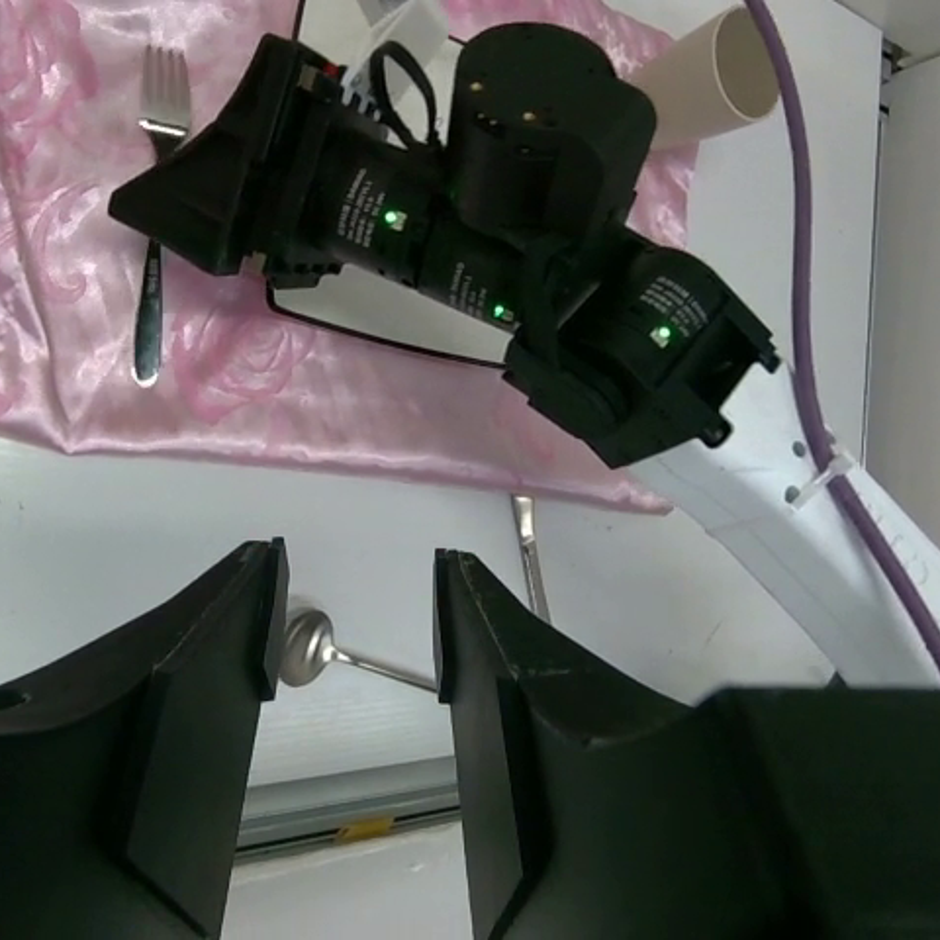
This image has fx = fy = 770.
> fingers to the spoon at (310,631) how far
33.4 cm
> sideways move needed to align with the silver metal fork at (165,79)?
12.1 cm to the left
